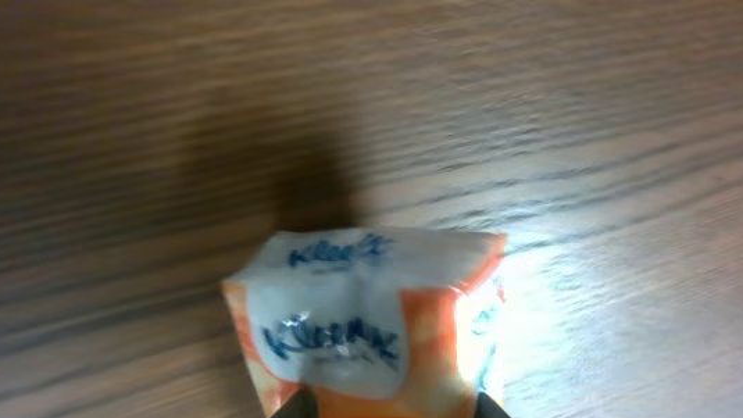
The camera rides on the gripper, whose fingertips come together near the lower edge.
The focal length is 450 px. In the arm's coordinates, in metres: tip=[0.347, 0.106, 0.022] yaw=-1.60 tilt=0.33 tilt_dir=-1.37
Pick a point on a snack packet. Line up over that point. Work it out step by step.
Snack packet: pixel (367, 304)
Spot straight below the gripper: (388, 413)
Offset right in the image ≈ -0.005 m
Offset up in the image ≈ 0.030 m
Image right, in the arm's axes = (cos(yaw), sin(yaw)) = (cos(-1.60), sin(-1.60)) = (-0.029, -1.000)
Image up, in the arm's axes = (-sin(yaw), cos(yaw)) = (1.000, -0.029)
Move = offset right × image right + offset up × image up = -0.005 × (-0.029, -1.000) + 0.030 × (1.000, -0.029) = (0.030, 0.004) m
Target = tip + move = (0.347, 0.106) + (0.030, 0.004) = (0.377, 0.110) m
Distance to move = √(0.030² + 0.004²) = 0.030 m
Lined up before moving (within 0.02 m)? 0.030 ≥ 0.02, so no
